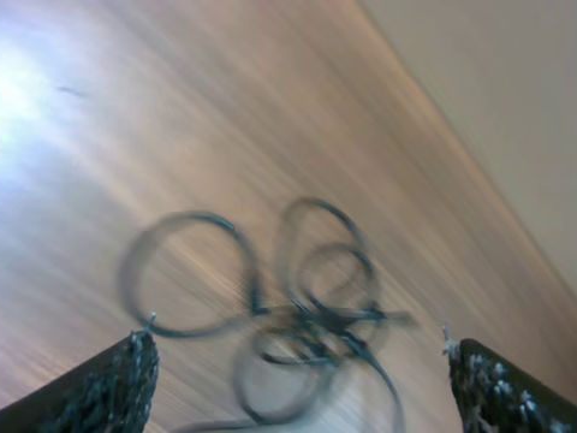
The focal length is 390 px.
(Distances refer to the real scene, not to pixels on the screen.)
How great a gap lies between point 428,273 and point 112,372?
1.580 feet

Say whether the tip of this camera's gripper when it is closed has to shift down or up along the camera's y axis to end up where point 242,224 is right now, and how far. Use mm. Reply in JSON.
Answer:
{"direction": "up", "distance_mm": 26}

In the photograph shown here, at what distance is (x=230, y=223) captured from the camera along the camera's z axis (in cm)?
39.7

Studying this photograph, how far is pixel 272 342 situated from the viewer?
40.3 cm

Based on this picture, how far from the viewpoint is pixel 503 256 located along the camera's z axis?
0.570m

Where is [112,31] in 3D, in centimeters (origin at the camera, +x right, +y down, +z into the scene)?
(-16.2, -17.1, 36.8)

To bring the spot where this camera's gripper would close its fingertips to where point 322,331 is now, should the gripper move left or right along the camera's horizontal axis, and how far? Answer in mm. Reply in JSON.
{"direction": "right", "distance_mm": 34}

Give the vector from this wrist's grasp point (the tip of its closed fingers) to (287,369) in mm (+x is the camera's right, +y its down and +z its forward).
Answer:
(-5, 126, 312)

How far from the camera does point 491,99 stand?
476 millimetres

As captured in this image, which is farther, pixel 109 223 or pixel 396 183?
pixel 396 183

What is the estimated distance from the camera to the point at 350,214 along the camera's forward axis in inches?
18.11

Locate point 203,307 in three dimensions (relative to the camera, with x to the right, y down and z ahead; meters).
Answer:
(-0.080, 0.087, 0.377)

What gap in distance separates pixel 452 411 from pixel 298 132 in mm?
410

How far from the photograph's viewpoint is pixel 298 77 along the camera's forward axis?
17.68 inches

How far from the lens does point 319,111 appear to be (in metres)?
0.456

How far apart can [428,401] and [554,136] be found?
36.6 cm

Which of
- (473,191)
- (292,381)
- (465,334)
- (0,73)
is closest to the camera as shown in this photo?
(0,73)

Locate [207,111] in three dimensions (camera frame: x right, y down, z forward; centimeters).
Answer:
(-8.1, -10.6, 39.9)

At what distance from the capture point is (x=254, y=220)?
0.408 metres

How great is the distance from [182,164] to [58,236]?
12.2 cm

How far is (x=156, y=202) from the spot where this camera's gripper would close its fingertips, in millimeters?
306

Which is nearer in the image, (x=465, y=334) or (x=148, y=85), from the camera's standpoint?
(x=148, y=85)

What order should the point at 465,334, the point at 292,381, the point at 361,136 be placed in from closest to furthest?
the point at 292,381 → the point at 361,136 → the point at 465,334

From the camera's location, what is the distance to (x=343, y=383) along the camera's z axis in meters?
0.433

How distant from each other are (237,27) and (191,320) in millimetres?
308

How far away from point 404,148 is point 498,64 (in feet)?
0.473

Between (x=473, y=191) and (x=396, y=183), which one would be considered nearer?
(x=396, y=183)
